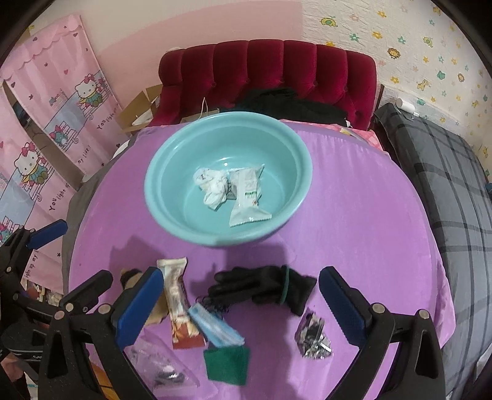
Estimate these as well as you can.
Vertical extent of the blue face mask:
2 in
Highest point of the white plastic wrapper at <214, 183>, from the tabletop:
2 in
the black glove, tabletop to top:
2 in
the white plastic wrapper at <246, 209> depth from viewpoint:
12 in
